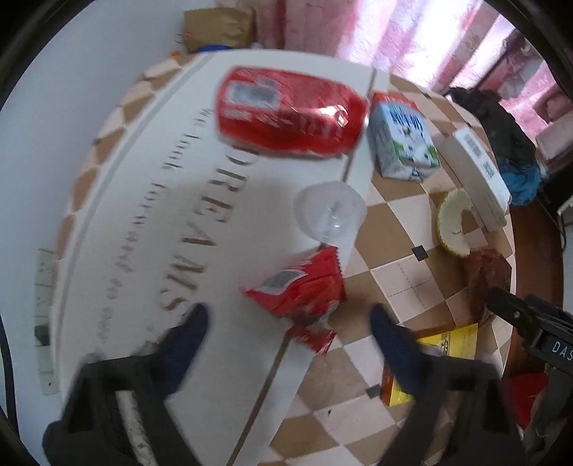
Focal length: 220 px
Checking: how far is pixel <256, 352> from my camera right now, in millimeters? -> ~140 mm
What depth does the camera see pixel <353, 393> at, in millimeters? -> ~134 mm
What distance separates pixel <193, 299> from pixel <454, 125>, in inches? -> ~14.2 in
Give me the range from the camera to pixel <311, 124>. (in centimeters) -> ~12.8 cm
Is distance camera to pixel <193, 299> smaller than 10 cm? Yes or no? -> no
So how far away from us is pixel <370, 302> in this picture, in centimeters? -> ~15.0 cm
